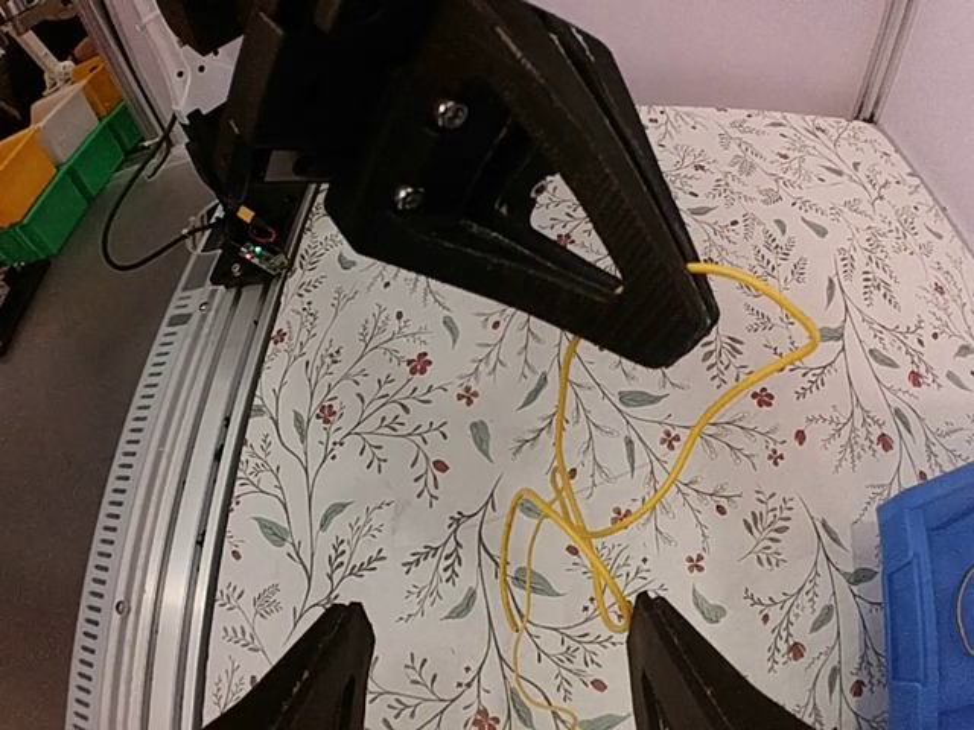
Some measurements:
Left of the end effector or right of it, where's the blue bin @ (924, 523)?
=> Right.
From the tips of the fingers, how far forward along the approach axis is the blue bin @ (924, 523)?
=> About 8.9cm.
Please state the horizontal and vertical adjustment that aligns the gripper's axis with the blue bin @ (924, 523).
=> 24.5cm to the right / 8.6cm down.
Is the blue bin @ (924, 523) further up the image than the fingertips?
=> Yes.
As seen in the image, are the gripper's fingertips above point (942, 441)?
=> No.
